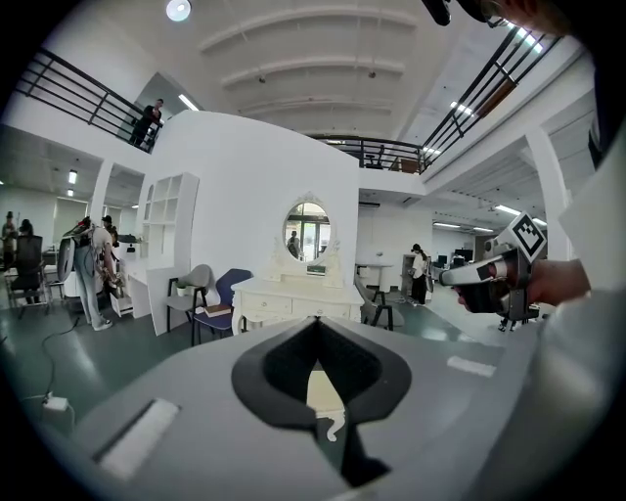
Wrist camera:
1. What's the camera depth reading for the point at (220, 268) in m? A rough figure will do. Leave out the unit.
1.5
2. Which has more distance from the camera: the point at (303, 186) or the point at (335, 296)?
point at (303, 186)
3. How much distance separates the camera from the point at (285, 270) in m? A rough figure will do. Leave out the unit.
1.3
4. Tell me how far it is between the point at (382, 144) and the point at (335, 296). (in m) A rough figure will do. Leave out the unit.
3.7
